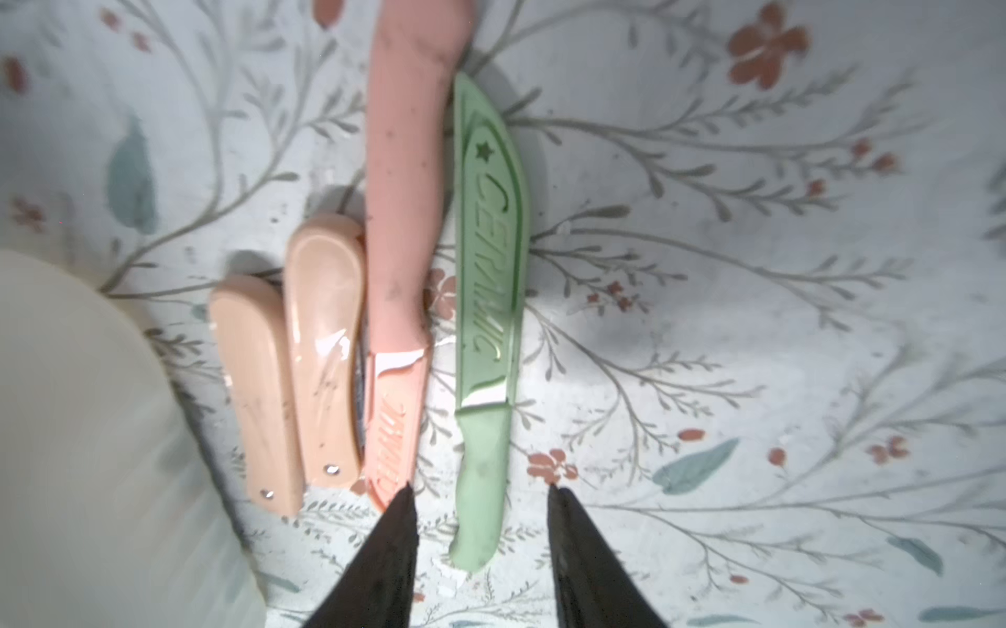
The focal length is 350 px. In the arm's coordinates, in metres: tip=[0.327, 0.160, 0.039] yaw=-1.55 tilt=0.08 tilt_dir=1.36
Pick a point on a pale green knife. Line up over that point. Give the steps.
Pale green knife: pixel (490, 186)
Going straight down, the gripper lands at: (495, 436)
Error right in the picture ~ -0.003 m
Error up in the picture ~ 0.074 m
Picture right, in the arm's axes = (cos(yaw), sin(yaw)) = (cos(-1.55), sin(-1.55)) = (0.021, -1.000)
Picture up, in the arm's axes = (-sin(yaw), cos(yaw)) = (1.000, 0.021)
Move = error right * picture right + error up * picture up = -0.003 * (0.021, -1.000) + 0.074 * (1.000, 0.021) = (0.074, 0.005) m
Target = tip + move = (0.327, 0.160) + (0.074, 0.005) = (0.401, 0.165) m
Length of the move = sqrt(0.074**2 + 0.005**2) = 0.074 m
Lined up to begin with (within 0.02 m)? 0.074 >= 0.02, so no
